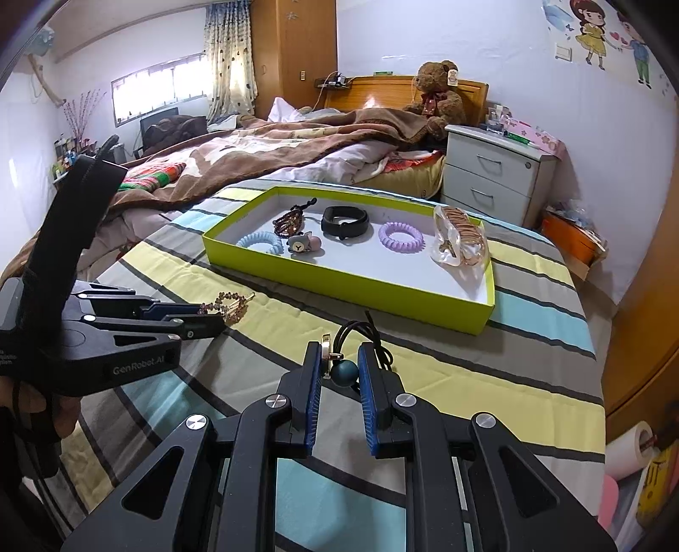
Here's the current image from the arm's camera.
does the spot at (325, 145) sit further than 0.4 m away from the lens
(yes/no)
Answer:
yes
How far away does the spot at (337, 83) sit from the point where this was shot, in m?
Answer:
Its depth is about 1.606 m.
Which of the spot at (410, 340) and the spot at (154, 361) is at the front, depth-wise?
Answer:
The spot at (154, 361) is in front.
In this picture, how far from the camera is the spot at (510, 268), in m?
Answer:
The depth is 0.249 m.
What depth would a depth sensor at the camera report for the spot at (411, 145), in m?
Answer:
About 0.964 m from the camera.
Please report the distance between the lens and the spot at (498, 292). [m]
Answer:
Its depth is about 0.220 m.
